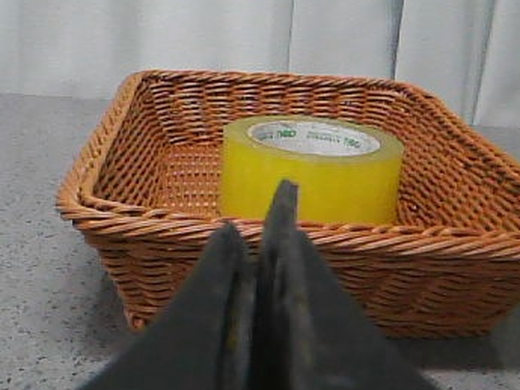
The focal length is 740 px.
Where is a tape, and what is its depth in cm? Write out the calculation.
Position in the image: (344, 163)
Endpoints: (222, 164), (398, 173)
Size in the image = √((398 - 222)² + (173 - 164)²) = 176 px
Physical size ≈ 10.3 cm
Distance = focal length · physical size / size in the image = 740 · 10.3 / 176 = 43.3 cm
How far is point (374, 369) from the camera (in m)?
0.077
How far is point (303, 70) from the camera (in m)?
0.793
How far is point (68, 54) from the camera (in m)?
0.780
